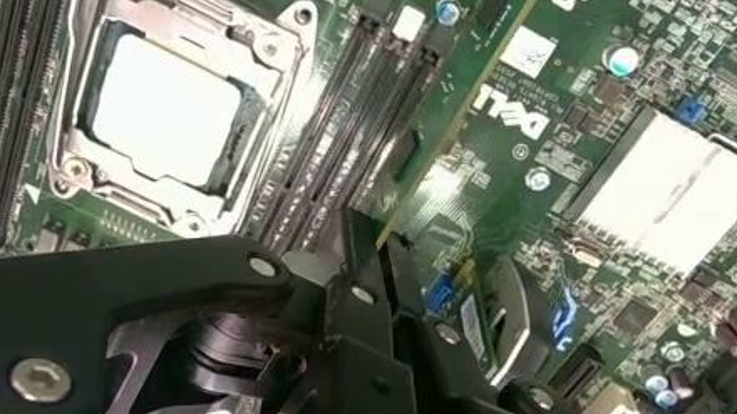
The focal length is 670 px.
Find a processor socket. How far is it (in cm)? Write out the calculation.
Pixel: (180, 82)
Endpoints: (69, 42), (282, 127)
Size in pixels = √((282 - 69)² + (127 - 42)²) = 229 px
Actual size ≈ 7.5 cm
Distance = focal length × actual size / size in pixels = 670 × 7.5 / 229 = 21.9 cm
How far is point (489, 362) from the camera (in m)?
0.181
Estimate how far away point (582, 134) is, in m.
0.214
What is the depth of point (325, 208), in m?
0.236
